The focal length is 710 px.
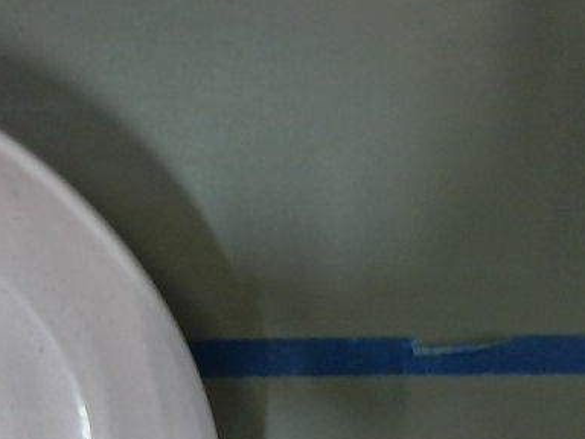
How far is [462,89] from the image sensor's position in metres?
0.156

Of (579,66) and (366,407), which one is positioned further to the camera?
(366,407)

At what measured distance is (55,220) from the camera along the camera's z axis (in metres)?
0.157

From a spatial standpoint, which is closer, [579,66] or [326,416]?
[579,66]

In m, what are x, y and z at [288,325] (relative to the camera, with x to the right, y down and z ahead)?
(-0.001, 0.026, 0.172)

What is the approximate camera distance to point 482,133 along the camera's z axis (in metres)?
0.158

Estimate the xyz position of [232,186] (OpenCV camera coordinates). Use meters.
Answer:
(-0.014, -0.008, 0.166)

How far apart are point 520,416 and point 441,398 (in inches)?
0.77

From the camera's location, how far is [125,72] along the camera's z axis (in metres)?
0.163

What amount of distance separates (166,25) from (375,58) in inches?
1.86

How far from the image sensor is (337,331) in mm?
171

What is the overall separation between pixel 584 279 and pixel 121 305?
0.349 feet

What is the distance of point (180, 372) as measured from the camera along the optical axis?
0.162 meters

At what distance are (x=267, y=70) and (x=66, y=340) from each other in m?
0.081

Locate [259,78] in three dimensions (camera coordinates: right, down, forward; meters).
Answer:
(-0.007, -0.032, 0.160)

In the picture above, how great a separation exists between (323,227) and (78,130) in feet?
0.204

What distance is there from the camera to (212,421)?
0.166 metres

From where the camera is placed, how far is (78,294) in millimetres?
165

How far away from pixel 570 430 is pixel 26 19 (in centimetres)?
16.1

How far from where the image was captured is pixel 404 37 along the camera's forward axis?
0.155m
